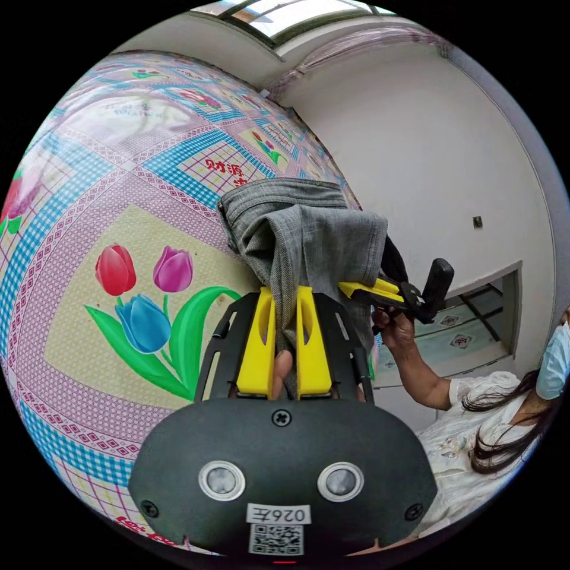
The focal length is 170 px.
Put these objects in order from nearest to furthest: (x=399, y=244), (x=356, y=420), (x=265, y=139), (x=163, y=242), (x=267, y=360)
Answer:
1. (x=356, y=420)
2. (x=267, y=360)
3. (x=163, y=242)
4. (x=265, y=139)
5. (x=399, y=244)

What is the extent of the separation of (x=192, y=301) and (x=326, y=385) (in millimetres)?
136

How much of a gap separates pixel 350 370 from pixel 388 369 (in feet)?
9.056

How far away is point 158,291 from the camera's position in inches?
4.72

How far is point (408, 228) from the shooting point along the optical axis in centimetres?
106.5

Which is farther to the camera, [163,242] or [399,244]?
[399,244]

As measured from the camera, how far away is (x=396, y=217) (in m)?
1.089

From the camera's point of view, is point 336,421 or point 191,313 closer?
point 336,421

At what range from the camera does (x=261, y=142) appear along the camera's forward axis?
0.371 metres

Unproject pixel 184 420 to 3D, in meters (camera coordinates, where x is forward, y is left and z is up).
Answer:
(0.041, 0.036, -0.045)

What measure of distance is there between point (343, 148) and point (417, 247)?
40.45 inches

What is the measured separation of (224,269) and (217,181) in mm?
150

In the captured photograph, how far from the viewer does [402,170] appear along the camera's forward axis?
91.2 cm

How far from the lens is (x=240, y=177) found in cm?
25.6

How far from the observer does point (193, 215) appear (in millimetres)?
168

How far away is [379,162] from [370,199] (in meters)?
0.327

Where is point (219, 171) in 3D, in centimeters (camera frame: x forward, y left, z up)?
(21.9, 11.3, 19.2)

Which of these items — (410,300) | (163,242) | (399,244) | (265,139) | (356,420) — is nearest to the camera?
(356,420)

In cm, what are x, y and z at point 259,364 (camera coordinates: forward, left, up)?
(7.0, 1.3, -3.4)

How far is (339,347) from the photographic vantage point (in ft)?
0.257

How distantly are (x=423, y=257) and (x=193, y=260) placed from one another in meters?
1.506

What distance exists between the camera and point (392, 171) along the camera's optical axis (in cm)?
95.9
